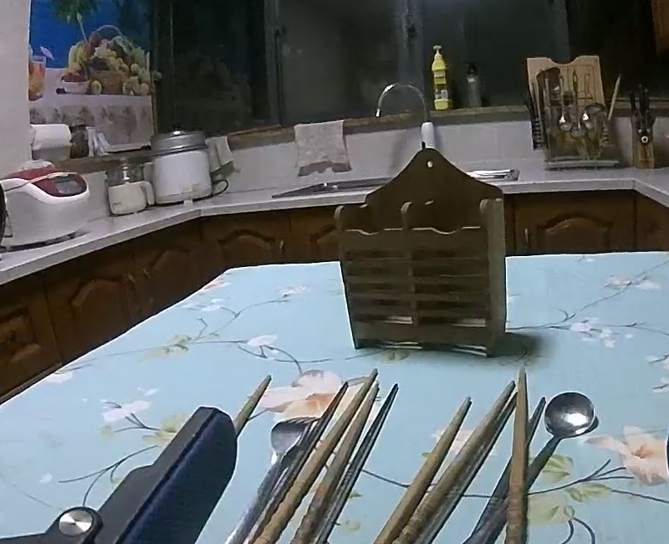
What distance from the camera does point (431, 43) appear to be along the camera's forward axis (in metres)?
2.035

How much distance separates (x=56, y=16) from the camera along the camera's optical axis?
1.812m

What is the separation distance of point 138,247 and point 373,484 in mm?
1391

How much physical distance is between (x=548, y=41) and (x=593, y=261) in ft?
5.188

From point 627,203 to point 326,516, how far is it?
4.455 feet

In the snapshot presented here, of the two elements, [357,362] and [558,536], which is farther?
[357,362]

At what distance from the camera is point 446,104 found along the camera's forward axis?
6.307ft

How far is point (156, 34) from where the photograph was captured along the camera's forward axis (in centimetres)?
245.6

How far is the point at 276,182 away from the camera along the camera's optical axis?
7.431 ft

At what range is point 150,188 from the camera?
6.717ft

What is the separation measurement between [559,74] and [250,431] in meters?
1.684

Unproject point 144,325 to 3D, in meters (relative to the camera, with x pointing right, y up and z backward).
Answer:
(-0.262, -0.071, -0.668)

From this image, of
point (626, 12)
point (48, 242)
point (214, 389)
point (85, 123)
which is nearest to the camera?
point (214, 389)

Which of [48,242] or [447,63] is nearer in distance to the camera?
[48,242]

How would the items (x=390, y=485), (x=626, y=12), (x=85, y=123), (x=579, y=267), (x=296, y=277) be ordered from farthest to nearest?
(x=85, y=123), (x=626, y=12), (x=296, y=277), (x=579, y=267), (x=390, y=485)

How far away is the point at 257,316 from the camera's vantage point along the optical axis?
647 mm

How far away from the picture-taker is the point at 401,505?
0.265 meters

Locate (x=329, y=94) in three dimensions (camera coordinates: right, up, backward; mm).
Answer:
(-47, 801, -2257)

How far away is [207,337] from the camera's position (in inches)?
23.15

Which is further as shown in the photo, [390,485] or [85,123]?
[85,123]

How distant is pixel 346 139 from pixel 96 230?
3.568ft

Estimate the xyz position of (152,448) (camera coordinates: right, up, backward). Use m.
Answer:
(-0.143, -0.130, -0.358)

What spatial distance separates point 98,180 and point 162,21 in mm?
1046
